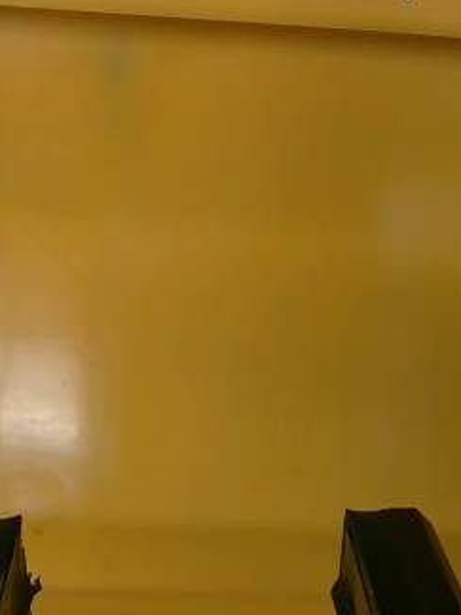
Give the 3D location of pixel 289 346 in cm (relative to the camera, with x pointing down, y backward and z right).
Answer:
(1.5, -30.9, 2.3)

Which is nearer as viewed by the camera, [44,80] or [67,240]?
[44,80]

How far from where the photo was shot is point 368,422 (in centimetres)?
33.1

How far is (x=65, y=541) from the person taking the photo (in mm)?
351

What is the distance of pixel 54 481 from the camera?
334 millimetres

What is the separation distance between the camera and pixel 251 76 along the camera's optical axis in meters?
0.254

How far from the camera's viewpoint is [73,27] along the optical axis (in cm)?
24.1

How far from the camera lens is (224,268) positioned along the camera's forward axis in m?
0.290

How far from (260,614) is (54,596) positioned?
96mm

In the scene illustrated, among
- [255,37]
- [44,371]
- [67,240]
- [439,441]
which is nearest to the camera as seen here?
[255,37]

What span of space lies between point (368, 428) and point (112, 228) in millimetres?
141

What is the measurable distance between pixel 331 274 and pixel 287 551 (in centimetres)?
14.1

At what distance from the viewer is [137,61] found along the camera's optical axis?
0.248 meters

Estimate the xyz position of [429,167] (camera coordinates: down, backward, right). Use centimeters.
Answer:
(-5.2, -27.6, 7.4)

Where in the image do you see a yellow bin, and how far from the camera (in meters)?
[249, 262], 0.290 meters

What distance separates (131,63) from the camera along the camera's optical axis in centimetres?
24.8

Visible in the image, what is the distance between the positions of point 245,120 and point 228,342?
92 mm

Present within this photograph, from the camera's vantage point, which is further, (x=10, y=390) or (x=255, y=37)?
(x=10, y=390)
